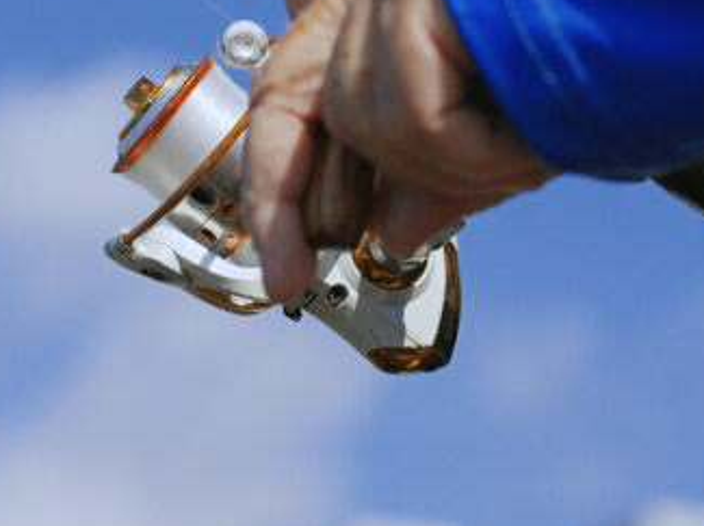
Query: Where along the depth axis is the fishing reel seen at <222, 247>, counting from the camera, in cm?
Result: Roughly 100.8 cm from the viewpoint.
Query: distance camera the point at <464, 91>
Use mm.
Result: 703 mm.
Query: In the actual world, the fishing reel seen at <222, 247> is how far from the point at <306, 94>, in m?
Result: It's about 0.266 m.
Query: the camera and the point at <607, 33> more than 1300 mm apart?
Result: no
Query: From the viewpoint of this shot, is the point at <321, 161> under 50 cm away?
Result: no
